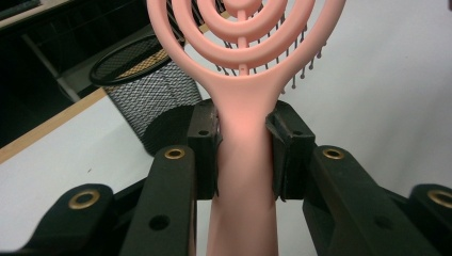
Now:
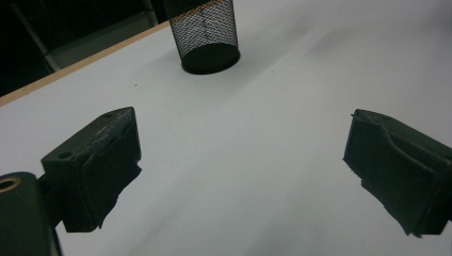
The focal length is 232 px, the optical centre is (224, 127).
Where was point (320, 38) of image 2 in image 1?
[314, 97]
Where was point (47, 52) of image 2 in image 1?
[58, 76]
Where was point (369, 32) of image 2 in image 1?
[380, 87]
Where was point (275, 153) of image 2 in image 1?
out of view
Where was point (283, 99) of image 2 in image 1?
hidden
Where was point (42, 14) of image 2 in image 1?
[52, 38]
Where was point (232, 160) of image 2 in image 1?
out of view
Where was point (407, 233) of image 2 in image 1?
on the gripper
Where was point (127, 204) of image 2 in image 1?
out of view
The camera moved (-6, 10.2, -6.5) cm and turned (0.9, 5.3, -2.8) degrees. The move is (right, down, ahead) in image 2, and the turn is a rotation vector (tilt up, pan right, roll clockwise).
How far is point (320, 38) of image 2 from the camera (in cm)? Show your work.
Match in image 1: (314, 97)
Lens distortion: small
Corrected for the turn = (314, 97) rotated by (-0.9, -5.3, 2.8) degrees = (291, 105)
Disparity in y = 105 - 38 = 67 px
Pixels from centre = 105 - 127 = -22 px
Depth = (focal length * move down - pixels from centre * move ahead) / disparity = (232 * 10.2 - (-22) * (-6.5)) / 67 = (2366.4 - 143) / 67 = 2223.4 / 67 = 33.2 cm
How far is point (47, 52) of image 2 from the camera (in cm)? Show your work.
Match in image 1: (58, 76)
Lens distortion: small
Corrected for the turn = (58, 76) rotated by (-0.9, -5.3, 2.8) degrees = (27, 67)
Disparity in x = 27 - 47 = -20 px
Pixels from centre = 27 - 224 = -197 px
Depth = (focal length * move right - pixels from centre * move ahead) / disparity = (232 * (-6) - (-197) * (-6.5)) / (-20) = (-1392 - 1280.5) / (-20) = -2672.5 / (-20) = 133.6 cm
